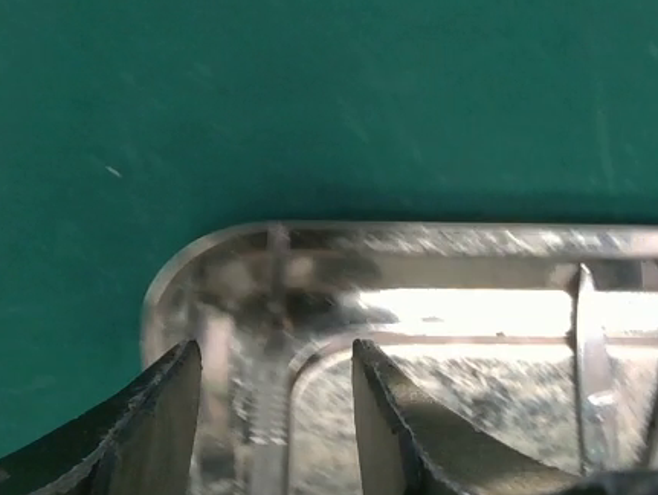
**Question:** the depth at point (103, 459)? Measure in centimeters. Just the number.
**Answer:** 7.7

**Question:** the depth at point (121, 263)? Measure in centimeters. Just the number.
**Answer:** 16.2

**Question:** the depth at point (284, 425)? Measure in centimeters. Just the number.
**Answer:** 17.7

